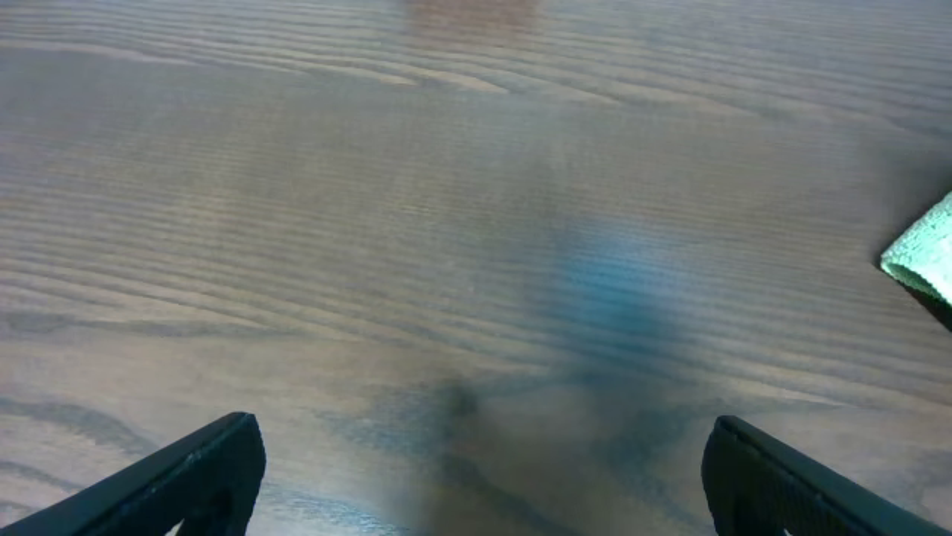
The depth at the cloth near <927, 244> is 23.0 cm.
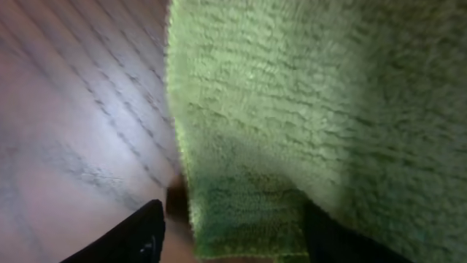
The depth at the cloth near <314, 109> is 7.7 cm.
